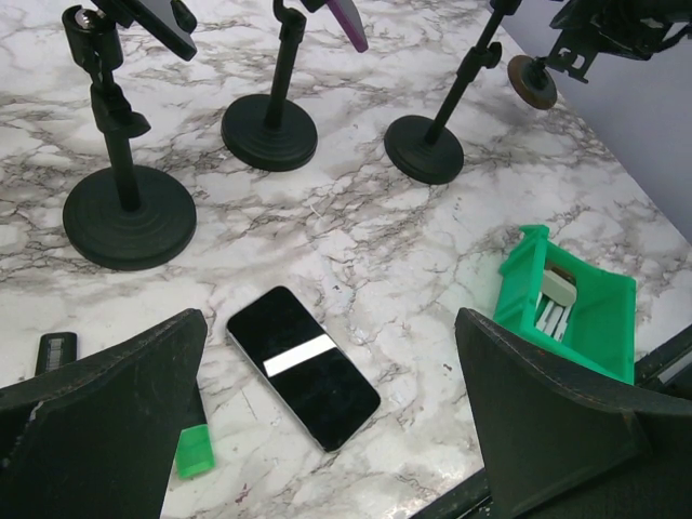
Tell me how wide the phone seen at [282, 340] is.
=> about 6.7 centimeters
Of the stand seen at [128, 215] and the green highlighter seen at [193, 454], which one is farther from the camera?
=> the stand
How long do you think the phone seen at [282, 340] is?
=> about 14.4 centimeters
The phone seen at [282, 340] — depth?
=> about 37.8 centimeters
